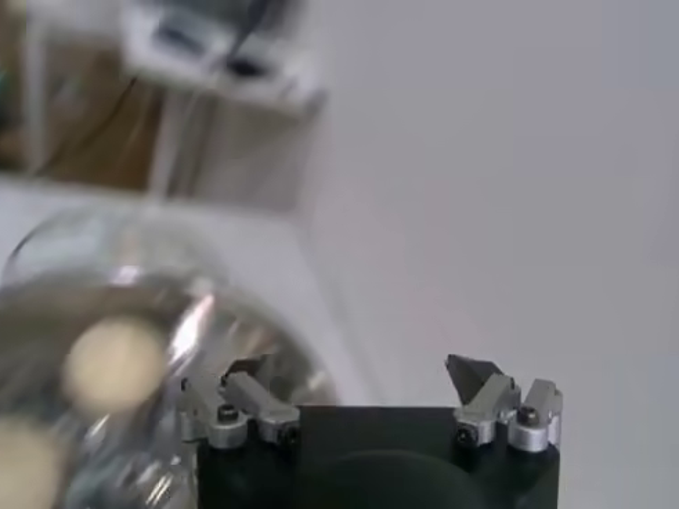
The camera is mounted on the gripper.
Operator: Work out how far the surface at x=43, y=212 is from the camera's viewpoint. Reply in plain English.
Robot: I'd say 68.7 centimetres.
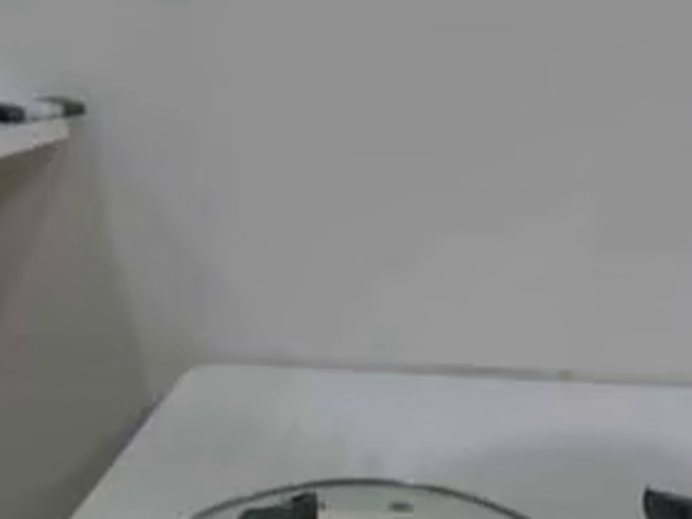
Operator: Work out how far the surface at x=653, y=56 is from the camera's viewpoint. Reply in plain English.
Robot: I'd say 63.2 centimetres.
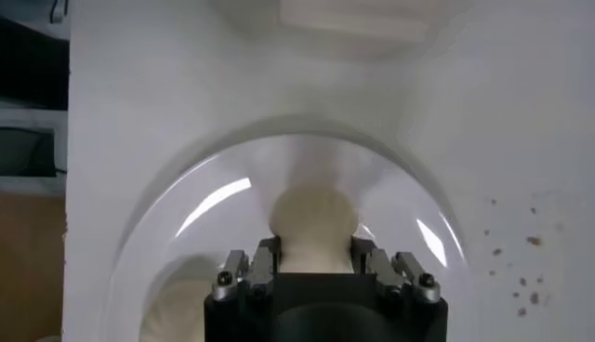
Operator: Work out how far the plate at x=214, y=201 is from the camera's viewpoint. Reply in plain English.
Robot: I'd say 27.9 centimetres.
